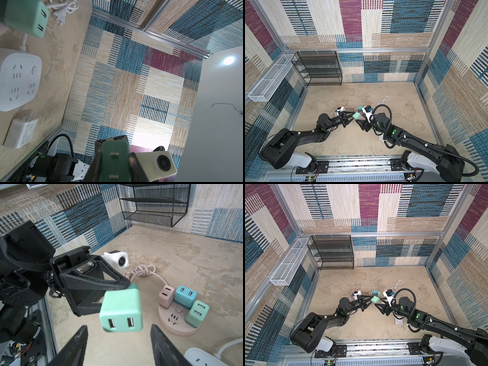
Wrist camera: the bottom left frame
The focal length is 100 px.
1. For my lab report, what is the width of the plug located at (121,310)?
4cm
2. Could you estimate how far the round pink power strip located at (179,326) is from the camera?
24cm
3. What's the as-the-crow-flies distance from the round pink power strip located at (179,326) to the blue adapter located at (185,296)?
7cm
